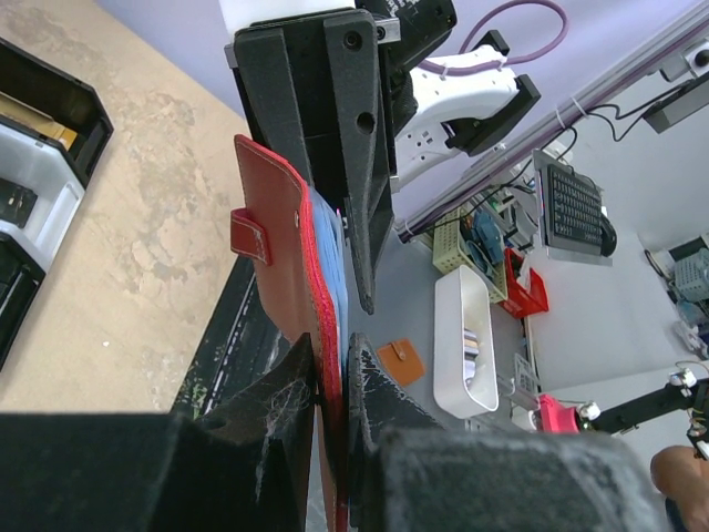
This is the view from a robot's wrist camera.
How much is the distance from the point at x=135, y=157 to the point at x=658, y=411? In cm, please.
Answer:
107.8 cm.
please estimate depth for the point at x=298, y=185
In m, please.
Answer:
0.138 m.
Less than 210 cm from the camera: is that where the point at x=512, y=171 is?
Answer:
Yes.
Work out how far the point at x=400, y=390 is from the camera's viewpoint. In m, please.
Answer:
0.095 m.
